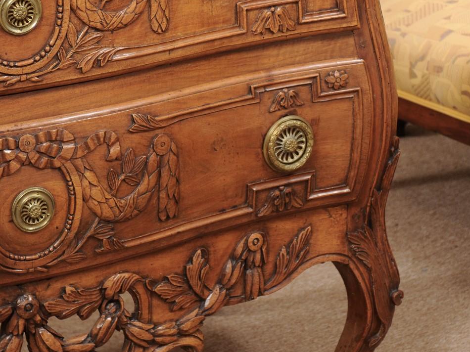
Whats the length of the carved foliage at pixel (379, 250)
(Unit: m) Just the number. 0.33
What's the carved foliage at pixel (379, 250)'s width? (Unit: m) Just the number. 0.06
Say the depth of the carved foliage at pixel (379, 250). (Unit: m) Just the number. 2.59
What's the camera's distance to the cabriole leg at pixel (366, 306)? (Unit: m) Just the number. 2.60
